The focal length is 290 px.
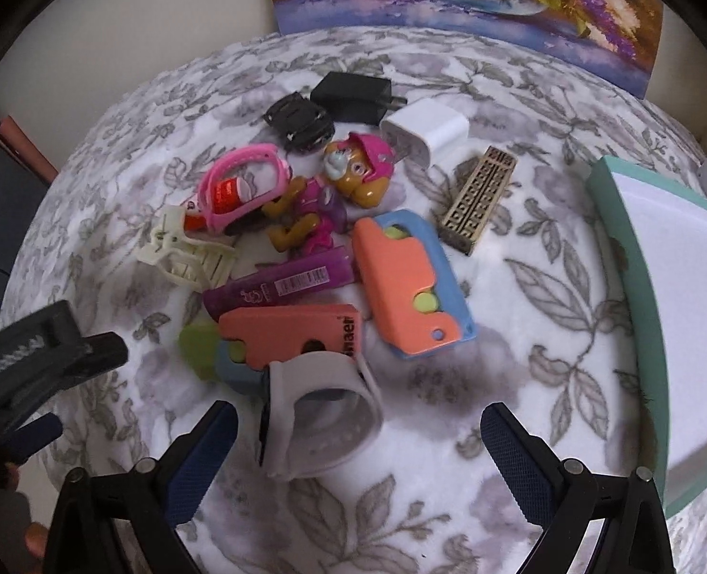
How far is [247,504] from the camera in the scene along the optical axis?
0.363 ft

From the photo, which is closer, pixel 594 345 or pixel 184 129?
pixel 594 345

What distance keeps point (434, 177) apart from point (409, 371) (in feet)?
0.39

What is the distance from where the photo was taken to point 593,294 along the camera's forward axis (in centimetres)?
12.8

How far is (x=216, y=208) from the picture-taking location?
16.2 cm

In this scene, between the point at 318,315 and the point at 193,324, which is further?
the point at 193,324

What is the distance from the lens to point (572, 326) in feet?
0.41

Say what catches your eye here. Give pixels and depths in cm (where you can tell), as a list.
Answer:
- white watch band [325, 412]
- pink band [244, 185]
- teal-rimmed white tray [638, 315]
- brass comb [478, 201]: 14.4 cm
- purple tube [280, 284]: 14.0 cm
- flower painting [471, 5]

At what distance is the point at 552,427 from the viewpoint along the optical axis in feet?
0.35

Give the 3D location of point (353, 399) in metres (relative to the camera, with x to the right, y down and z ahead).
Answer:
(0.000, 0.051, 0.126)

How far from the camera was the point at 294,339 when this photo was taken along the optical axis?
12.2 cm

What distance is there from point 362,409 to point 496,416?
58 mm

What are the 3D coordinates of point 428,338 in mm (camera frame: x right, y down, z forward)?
(30, 20, 114)

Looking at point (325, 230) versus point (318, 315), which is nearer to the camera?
point (318, 315)

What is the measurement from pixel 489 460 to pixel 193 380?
0.523ft

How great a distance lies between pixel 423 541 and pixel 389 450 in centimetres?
5.1

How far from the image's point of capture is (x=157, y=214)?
0.649ft

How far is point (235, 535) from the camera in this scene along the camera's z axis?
0.10m
